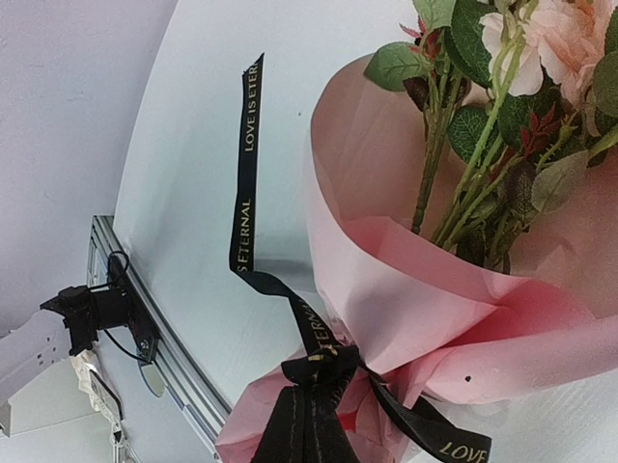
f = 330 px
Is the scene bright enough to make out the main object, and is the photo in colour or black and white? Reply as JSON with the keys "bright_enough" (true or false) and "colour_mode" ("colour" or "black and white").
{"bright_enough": true, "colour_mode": "colour"}
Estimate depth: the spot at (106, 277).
21.7 in
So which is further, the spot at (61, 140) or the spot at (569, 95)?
the spot at (61, 140)
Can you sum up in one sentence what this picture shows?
A bouquet of pale pink flowers and green leaves, wrapped in pink paper and tied with a black ribbon with gold lettering, lies on a white surface.
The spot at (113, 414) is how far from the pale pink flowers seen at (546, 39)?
37.6 in
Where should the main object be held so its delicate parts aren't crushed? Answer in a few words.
Gently, around the tied part
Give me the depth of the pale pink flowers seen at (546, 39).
4.3 in
